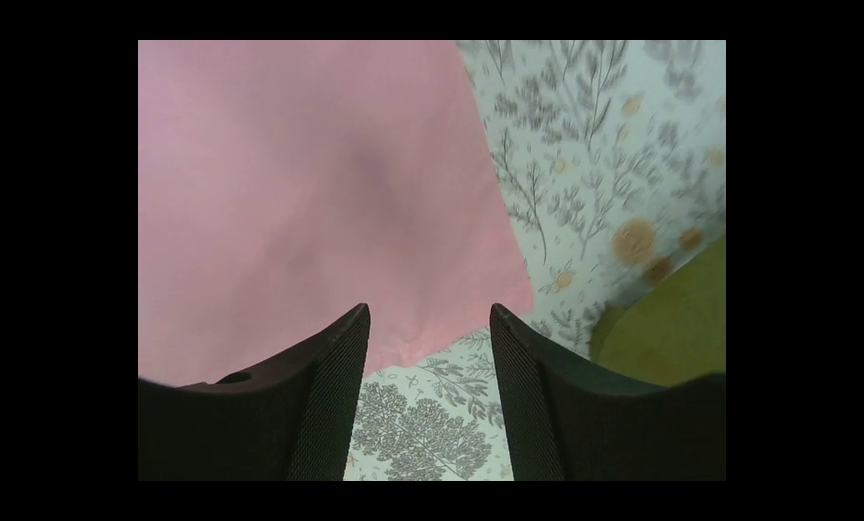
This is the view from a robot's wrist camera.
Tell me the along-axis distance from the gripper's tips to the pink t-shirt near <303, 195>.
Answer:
11.5 centimeters
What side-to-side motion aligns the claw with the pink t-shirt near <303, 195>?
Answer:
8.8 centimeters left
